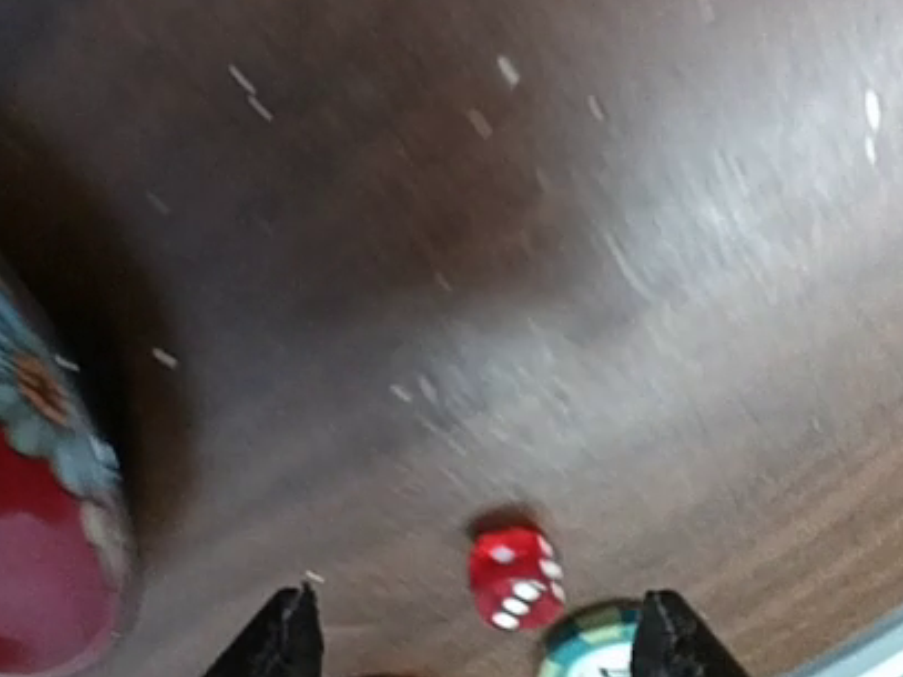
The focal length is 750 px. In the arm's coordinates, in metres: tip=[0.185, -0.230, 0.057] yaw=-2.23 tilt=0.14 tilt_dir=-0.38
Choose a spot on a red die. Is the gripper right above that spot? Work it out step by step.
Red die: at (515, 573)
Going straight down, the gripper lands at: (485, 438)
Error right in the image ≈ 0.007 m
Error up in the image ≈ -0.025 m
Image right, in the arm's axes = (cos(yaw), sin(yaw)) = (cos(-2.23), sin(-2.23)) = (-0.612, -0.790)
Image up, in the arm's axes = (-sin(yaw), cos(yaw)) = (0.790, -0.612)
Move = error right × image right + error up × image up = 0.007 × (-0.612, -0.790) + (-0.025) × (0.790, -0.612) = (-0.024, 0.010) m
Goal = tip + move = (0.185, -0.230) + (-0.024, 0.010) = (0.161, -0.220) m
Length of the move = √((-0.024)² + 0.010²) = 0.026 m
Lined up (within 0.02 m)? 0.026 ≥ 0.02, so no
